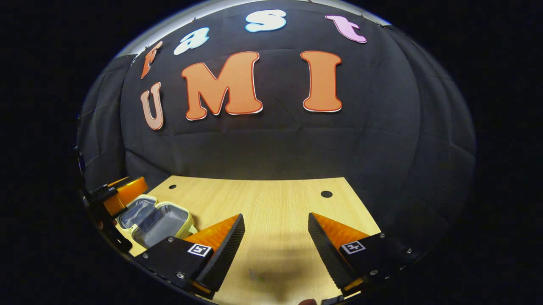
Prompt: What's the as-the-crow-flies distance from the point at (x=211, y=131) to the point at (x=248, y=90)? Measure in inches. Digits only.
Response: 10.3

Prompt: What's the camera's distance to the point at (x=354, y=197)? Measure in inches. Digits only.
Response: 19.2

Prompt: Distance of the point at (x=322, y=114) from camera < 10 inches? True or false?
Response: False

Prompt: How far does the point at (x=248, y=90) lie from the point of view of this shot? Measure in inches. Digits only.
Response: 17.8

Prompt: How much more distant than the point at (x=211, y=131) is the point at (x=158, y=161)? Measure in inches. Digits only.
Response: 4.6

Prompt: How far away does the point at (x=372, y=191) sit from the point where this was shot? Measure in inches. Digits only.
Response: 23.3

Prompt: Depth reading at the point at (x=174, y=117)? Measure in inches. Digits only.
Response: 20.3

